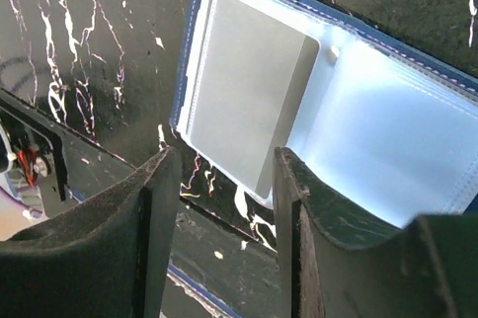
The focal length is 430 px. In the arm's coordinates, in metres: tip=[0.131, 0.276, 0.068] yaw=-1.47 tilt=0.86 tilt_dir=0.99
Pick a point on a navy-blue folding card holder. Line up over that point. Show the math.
Navy-blue folding card holder: at (424, 143)
Where the gripper would land: (294, 120)
Offset right in the picture ≈ 0.053 m
Offset up in the picture ≈ 0.006 m, ignoring height (the point only appears below the landing spot because of the viewpoint)
Picture right, in the arm's axes = (cos(yaw), sin(yaw)) = (cos(-1.47), sin(-1.47)) = (0.101, -0.995)
Picture up, in the arm's axes = (-sin(yaw), cos(yaw)) = (0.995, 0.101)
Move = offset right × picture right + offset up × picture up = 0.053 × (0.101, -0.995) + 0.006 × (0.995, 0.101) = (0.011, -0.052) m
New position = tip + move = (0.131, 0.276) + (0.011, -0.052) = (0.142, 0.224) m
Distance to move = √(0.011² + (-0.052)²) = 0.053 m
Lined up to begin with (within 0.02 m)? 0.053 ≥ 0.02, so no
